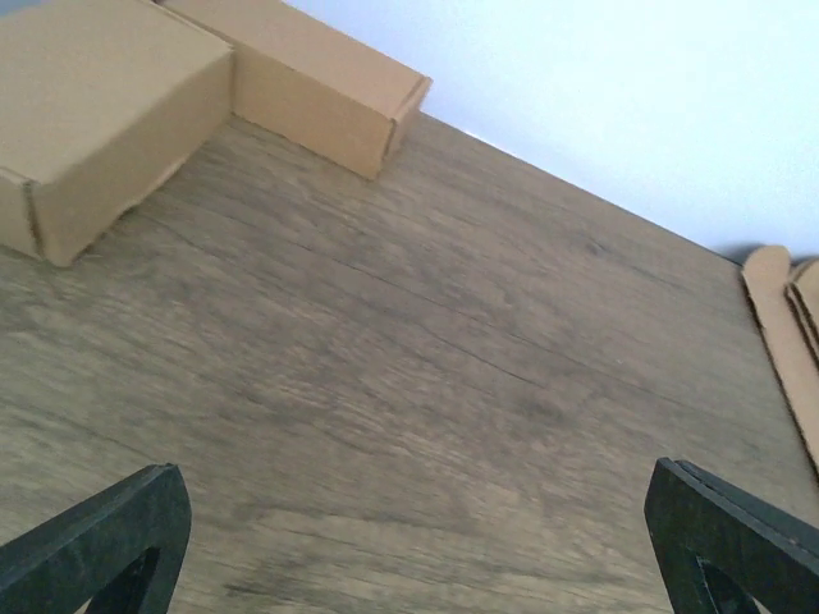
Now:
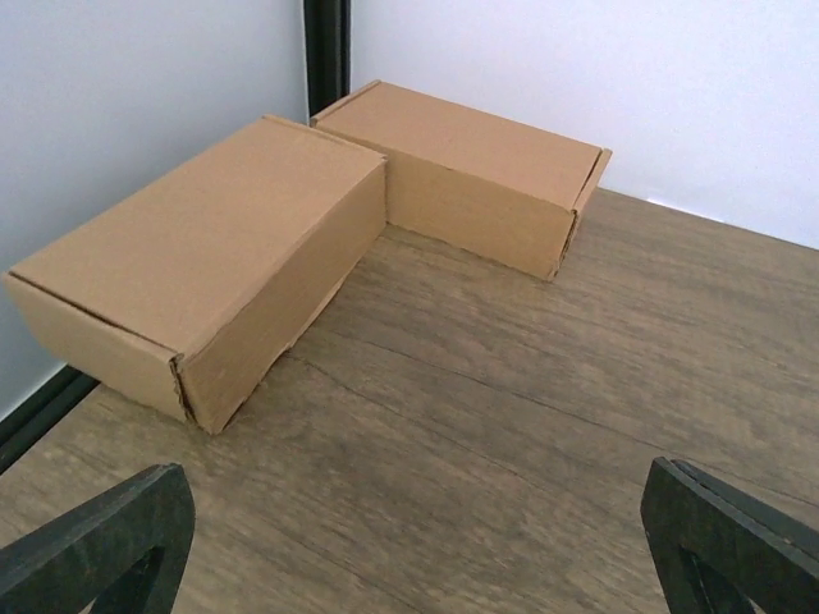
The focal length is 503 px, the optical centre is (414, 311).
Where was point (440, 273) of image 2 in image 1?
[279, 162]
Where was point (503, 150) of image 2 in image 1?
[341, 61]
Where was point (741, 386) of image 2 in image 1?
[503, 270]
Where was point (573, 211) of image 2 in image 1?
[393, 120]
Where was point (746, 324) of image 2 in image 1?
[516, 229]
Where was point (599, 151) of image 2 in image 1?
[421, 77]
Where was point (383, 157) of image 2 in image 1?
[230, 47]
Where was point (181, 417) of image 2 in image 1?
[27, 248]
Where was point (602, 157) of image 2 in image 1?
[424, 83]
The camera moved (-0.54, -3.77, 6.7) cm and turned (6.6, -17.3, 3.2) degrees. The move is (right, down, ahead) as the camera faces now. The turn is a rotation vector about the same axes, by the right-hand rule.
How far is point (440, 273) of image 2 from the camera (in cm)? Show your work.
Match in image 1: (279, 162)
Lens distortion: small
With the camera's turn undone = (279, 162) rotated by (-6.6, 17.3, -3.2) degrees = (429, 231)
Parallax in y = 231 - 273 = -42 px
Pixels from centre = 231 - 311 = -80 px
Depth = (focal length * move down - pixels from centre * move ahead) / parallax = (503 * (-3.77) - (-80) * 6.7) / (-42) = (-1896.31 - (-536)) / (-42) = -1360.31 / (-42) = 32.4 cm
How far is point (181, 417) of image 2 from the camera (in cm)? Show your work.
Match in image 1: (27, 248)
Lens distortion: small
With the camera's turn undone = (27, 248) rotated by (-6.6, 17.3, -3.2) degrees = (229, 326)
Parallax in y = 326 - 417 = -91 px
Pixels from centre = 326 - 311 = 15 px
Depth = (focal length * move down - pixels from centre * move ahead) / parallax = (503 * (-3.77) - 15 * 6.7) / (-91) = (-1896.31 - 100.5) / (-91) = -1996.81 / (-91) = 21.9 cm
